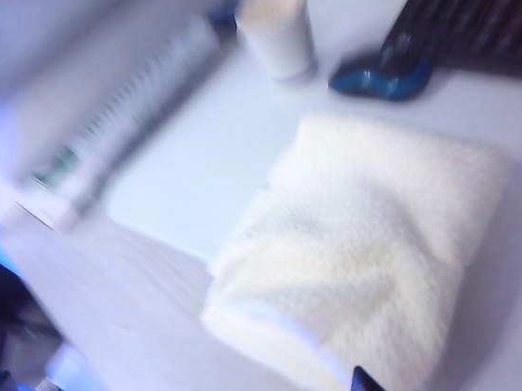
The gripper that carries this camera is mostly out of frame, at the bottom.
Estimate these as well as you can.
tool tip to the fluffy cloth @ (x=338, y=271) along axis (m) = 0.144
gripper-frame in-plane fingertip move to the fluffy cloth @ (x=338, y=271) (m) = 0.075 to the right / 0.091 down
